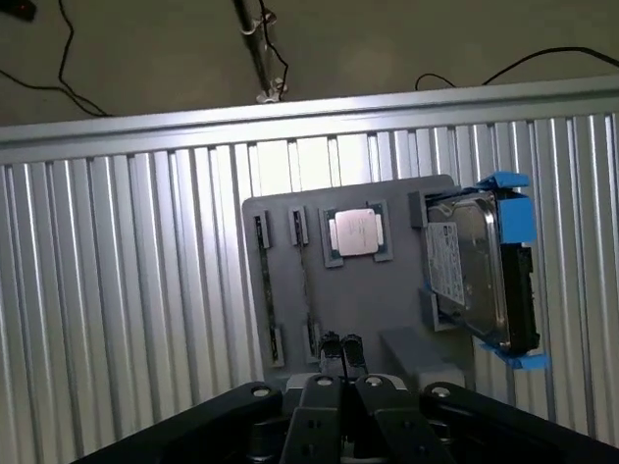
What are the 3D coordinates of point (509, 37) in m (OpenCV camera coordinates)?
(0.635, -0.617, 1.221)

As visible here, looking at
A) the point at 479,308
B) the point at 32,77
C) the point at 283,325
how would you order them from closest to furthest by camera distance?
the point at 479,308, the point at 283,325, the point at 32,77

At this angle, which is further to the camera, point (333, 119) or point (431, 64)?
point (431, 64)

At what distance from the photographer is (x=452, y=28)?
1.217 metres

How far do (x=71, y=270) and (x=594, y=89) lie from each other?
0.549m

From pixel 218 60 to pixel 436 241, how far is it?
1.083 m

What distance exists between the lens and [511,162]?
1.268 ft

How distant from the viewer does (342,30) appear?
47.46 inches

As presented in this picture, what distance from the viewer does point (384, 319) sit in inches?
14.78

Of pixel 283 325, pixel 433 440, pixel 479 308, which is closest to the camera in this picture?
pixel 433 440

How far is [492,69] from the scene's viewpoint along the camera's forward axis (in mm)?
1216

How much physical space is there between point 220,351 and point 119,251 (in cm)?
14.0

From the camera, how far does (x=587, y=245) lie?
388mm

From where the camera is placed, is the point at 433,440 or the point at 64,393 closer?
the point at 433,440

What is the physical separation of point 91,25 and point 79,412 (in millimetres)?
1226

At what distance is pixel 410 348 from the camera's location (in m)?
0.306

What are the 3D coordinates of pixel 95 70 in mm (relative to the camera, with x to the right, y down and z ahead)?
(-657, -497, 1177)

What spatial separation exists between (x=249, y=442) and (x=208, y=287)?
29.4 cm

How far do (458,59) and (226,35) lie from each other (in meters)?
0.730

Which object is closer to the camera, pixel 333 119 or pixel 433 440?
pixel 433 440

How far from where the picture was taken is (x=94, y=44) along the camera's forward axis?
3.862ft

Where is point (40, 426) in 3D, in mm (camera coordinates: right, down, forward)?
(-265, 192, 374)

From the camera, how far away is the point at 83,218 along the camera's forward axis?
0.376 meters
